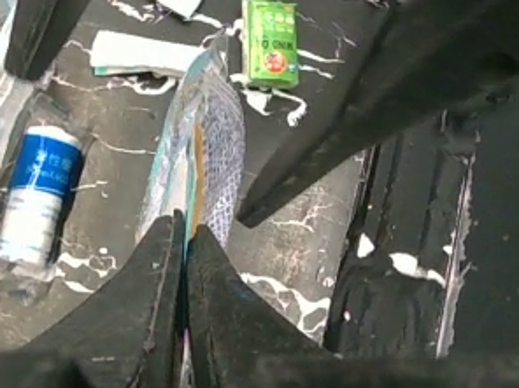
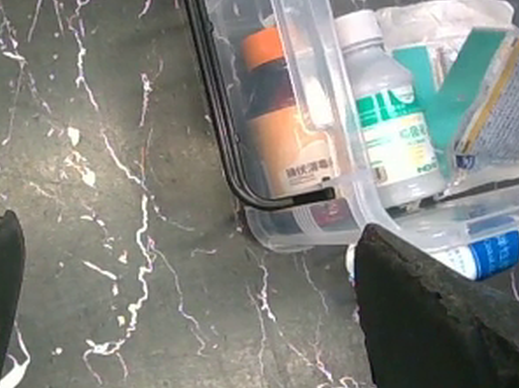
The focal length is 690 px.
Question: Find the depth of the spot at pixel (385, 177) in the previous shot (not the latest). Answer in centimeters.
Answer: 46.7cm

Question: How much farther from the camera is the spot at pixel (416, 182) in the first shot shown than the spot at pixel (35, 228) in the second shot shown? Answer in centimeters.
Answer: 15.7cm

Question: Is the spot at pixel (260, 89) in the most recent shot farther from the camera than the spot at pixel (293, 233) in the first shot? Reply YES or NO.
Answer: NO

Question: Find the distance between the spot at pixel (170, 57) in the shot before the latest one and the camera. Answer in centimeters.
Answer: 44.2cm

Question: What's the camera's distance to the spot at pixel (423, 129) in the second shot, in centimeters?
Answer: 34.7cm

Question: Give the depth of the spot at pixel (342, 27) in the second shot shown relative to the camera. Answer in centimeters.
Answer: 34.9cm

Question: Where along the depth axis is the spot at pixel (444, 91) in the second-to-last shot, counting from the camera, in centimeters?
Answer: 13.8cm

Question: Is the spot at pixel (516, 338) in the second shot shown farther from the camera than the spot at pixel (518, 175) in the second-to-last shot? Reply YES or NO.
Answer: NO

